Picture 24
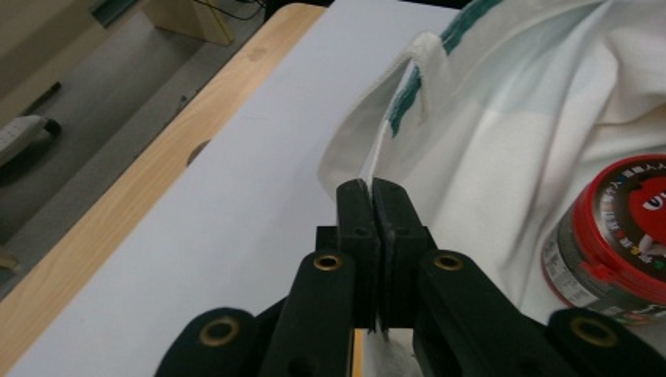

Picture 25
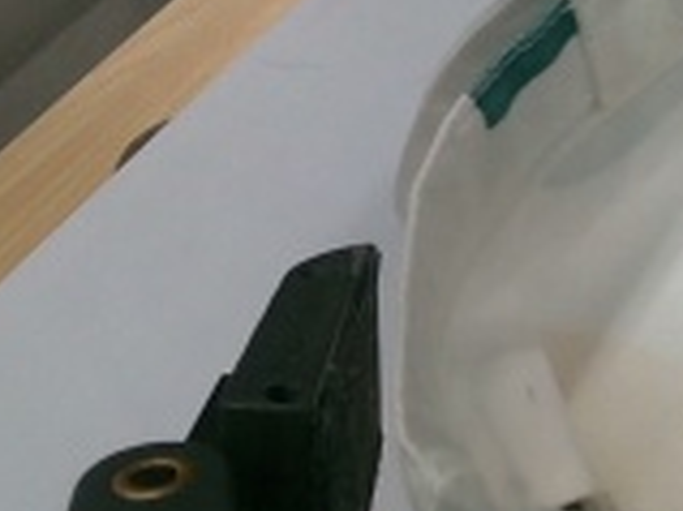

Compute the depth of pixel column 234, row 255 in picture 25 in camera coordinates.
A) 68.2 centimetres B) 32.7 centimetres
B) 32.7 centimetres
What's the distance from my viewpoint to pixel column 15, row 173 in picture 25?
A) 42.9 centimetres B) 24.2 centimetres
A) 42.9 centimetres
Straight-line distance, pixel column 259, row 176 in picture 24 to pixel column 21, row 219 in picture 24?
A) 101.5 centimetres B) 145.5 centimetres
B) 145.5 centimetres
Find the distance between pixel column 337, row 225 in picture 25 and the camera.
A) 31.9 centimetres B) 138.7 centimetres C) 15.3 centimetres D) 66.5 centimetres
A) 31.9 centimetres
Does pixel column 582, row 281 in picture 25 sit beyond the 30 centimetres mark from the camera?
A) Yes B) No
B) No
